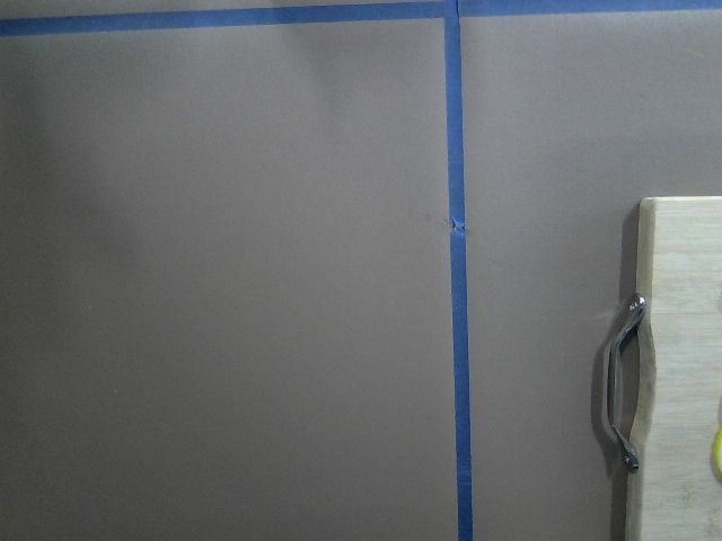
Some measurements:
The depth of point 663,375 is 13.1 inches.
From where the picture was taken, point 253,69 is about 12.7 inches away.
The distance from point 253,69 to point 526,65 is 6.7 inches.
